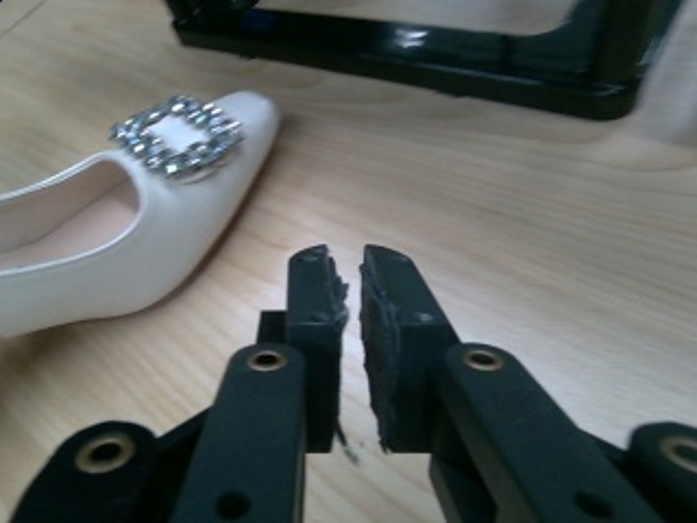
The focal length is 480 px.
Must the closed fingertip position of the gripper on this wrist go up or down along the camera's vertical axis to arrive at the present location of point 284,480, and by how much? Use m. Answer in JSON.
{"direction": "down", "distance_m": 0.017}

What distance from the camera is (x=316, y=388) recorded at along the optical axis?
0.254 feet

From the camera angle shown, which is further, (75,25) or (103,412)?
(75,25)

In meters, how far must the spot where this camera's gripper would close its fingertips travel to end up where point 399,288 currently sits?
0.028

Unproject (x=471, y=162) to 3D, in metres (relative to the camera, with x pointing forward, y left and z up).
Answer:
(0.196, -0.049, 0.040)

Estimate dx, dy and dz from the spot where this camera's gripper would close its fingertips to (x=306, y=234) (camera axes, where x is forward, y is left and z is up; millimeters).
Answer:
(85, 17, 18)

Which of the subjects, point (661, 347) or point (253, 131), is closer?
point (661, 347)

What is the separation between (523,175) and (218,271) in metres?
0.128

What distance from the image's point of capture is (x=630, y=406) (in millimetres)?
138

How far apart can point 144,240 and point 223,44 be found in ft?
0.555

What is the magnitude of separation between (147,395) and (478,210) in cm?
14.4

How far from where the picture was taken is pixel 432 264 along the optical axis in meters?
0.176

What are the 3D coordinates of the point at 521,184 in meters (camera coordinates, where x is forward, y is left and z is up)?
(0.185, -0.065, 0.029)

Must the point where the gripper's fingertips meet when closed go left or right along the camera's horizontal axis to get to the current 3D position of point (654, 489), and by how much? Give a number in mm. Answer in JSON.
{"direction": "right", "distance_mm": 35}

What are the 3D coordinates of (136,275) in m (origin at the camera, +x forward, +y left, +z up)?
(0.173, 0.080, -0.005)

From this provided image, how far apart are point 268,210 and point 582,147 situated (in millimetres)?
128

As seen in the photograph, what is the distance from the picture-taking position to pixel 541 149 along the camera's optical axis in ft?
0.627

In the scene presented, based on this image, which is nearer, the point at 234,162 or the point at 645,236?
the point at 645,236

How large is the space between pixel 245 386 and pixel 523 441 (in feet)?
0.116

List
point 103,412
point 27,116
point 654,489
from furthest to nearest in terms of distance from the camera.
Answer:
1. point 27,116
2. point 103,412
3. point 654,489

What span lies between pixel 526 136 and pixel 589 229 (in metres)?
0.050

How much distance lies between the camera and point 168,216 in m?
0.173

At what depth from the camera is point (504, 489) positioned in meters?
0.053

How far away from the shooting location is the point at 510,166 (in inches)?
7.50

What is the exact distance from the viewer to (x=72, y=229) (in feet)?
0.679

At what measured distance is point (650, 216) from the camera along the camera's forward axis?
16.6 cm

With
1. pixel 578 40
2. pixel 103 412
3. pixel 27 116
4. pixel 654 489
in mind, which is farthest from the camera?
pixel 27 116
